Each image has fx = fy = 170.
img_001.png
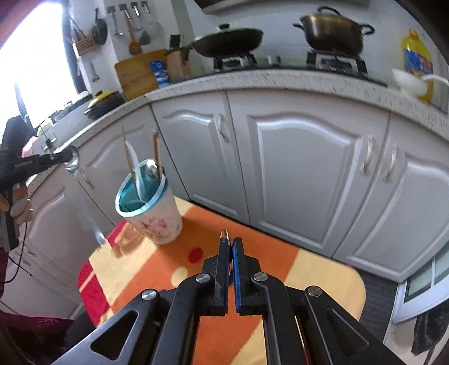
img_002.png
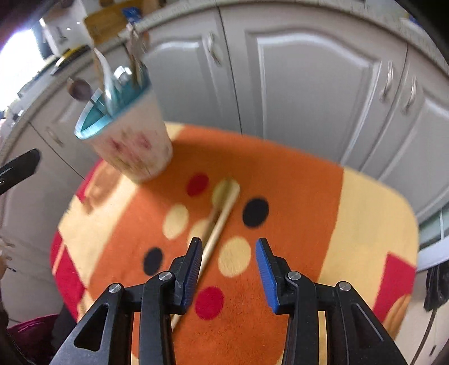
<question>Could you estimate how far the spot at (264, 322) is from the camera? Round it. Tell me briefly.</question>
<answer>Roughly 5 inches.</answer>
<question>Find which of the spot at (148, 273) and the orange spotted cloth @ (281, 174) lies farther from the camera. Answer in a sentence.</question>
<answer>I'd go with the orange spotted cloth @ (281, 174).</answer>
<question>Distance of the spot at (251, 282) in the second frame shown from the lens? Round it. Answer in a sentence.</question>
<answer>I'd say 6 inches.</answer>
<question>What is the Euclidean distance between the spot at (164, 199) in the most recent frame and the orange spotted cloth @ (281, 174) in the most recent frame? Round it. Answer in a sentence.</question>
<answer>It comes to 6 inches.</answer>
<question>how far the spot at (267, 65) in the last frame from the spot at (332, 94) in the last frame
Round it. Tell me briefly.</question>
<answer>Around 7 inches.</answer>
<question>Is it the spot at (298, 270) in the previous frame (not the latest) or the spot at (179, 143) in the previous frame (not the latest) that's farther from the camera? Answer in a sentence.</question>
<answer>It would be the spot at (179, 143) in the previous frame (not the latest).</answer>
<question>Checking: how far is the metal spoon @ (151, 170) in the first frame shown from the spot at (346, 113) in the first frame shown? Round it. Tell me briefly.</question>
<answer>About 17 inches apart.</answer>
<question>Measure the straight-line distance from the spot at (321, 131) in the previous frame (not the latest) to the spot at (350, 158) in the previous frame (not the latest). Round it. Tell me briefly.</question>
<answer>Straight line: 4 inches.</answer>
